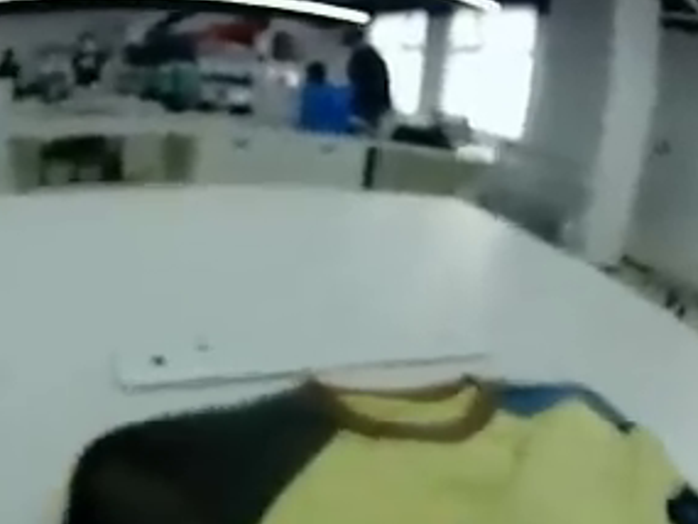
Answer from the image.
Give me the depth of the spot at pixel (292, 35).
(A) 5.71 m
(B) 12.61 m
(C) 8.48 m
(A) 5.71 m
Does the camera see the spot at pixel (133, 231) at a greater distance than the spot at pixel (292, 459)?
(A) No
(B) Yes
(B) Yes
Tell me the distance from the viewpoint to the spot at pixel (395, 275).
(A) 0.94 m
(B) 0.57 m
(B) 0.57 m
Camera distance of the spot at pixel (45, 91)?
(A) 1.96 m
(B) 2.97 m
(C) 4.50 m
(C) 4.50 m
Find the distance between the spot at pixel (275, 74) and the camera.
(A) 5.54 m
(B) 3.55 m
(A) 5.54 m
